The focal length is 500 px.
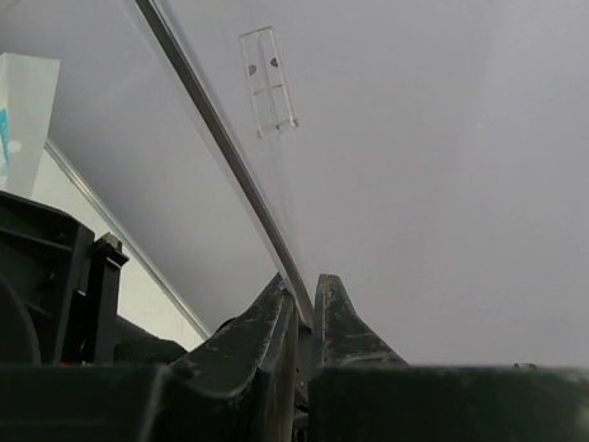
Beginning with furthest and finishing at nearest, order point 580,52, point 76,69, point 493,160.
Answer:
point 76,69
point 493,160
point 580,52

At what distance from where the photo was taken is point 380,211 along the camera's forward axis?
699mm

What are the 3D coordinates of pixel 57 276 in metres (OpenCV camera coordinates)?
(-0.108, 0.025, 0.235)

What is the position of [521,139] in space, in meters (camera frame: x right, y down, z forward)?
(0.292, -0.106, 0.624)

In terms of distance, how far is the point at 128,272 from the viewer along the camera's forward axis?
0.69m

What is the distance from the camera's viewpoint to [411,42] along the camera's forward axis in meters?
0.60

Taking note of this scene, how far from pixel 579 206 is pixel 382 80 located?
1.041 ft

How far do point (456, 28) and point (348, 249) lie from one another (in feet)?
1.08

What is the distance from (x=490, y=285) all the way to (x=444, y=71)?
0.32 metres

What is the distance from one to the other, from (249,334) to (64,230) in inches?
7.54

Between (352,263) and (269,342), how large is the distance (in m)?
0.66

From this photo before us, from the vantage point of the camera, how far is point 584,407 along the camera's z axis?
3.1cm

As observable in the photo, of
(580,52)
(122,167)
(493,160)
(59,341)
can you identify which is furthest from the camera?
(122,167)

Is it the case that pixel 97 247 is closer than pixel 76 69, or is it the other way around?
pixel 97 247

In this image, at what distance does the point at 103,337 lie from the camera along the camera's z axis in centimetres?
23.1

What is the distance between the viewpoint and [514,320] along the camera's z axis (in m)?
0.74

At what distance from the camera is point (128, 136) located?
712 mm

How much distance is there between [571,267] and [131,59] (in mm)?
672

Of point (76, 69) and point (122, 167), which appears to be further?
point (122, 167)

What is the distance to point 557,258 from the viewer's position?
0.69 metres

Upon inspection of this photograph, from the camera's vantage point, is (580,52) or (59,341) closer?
(59,341)

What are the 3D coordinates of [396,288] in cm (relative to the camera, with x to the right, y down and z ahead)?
(15.6, 10.3, 75.0)

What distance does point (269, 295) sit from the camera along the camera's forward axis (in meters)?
0.12
